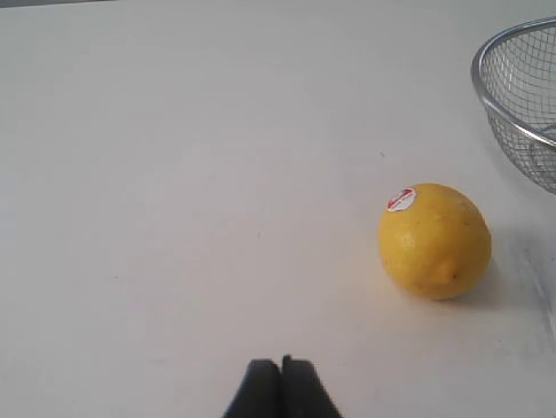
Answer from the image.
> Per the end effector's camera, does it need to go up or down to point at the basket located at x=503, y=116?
Up.
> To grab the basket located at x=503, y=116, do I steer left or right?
Right.
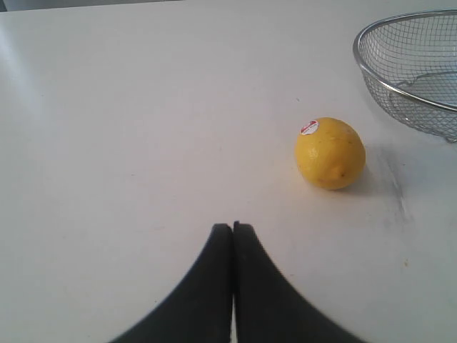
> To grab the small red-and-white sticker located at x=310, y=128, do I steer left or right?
Right.
